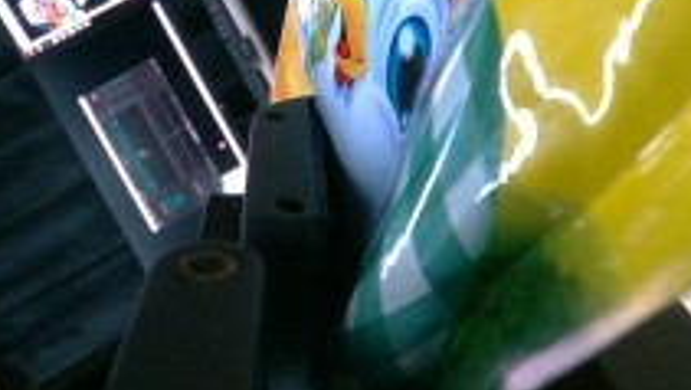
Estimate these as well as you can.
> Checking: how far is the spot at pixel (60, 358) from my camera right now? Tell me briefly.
It's about 2587 millimeters away.
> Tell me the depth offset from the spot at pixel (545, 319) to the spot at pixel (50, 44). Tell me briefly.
The spot at pixel (50, 44) sits 1756 millimeters further back.
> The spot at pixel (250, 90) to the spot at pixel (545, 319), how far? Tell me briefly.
Just about 1937 millimeters.
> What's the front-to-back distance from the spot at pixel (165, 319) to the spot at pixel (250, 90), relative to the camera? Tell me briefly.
The spot at pixel (250, 90) is farther by 1884 millimeters.
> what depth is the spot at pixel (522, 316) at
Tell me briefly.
The spot at pixel (522, 316) sits about 61 millimeters away.
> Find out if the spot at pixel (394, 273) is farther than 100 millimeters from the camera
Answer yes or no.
no
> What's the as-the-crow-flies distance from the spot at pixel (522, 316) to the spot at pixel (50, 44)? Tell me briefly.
Straight line: 1966 millimeters.
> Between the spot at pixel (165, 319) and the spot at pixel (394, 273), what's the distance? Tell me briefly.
approx 22 millimeters
